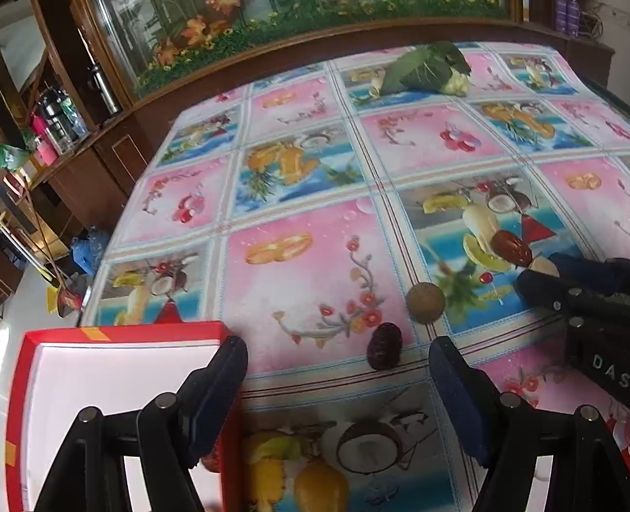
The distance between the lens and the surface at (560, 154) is 21.5 cm.
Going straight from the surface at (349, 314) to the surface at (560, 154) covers 27.1 cm.
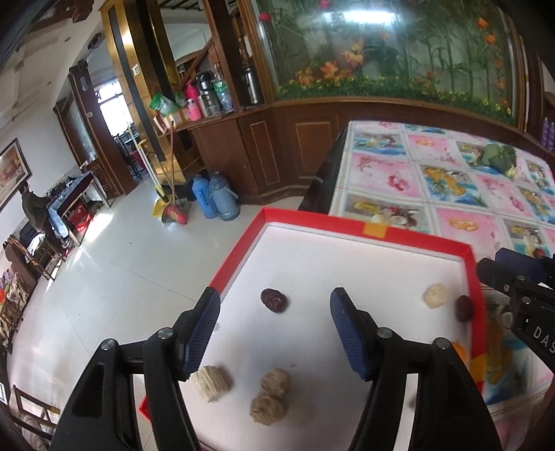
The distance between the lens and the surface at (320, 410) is 11.8 cm.
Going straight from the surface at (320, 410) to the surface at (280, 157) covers 149.4 cm.
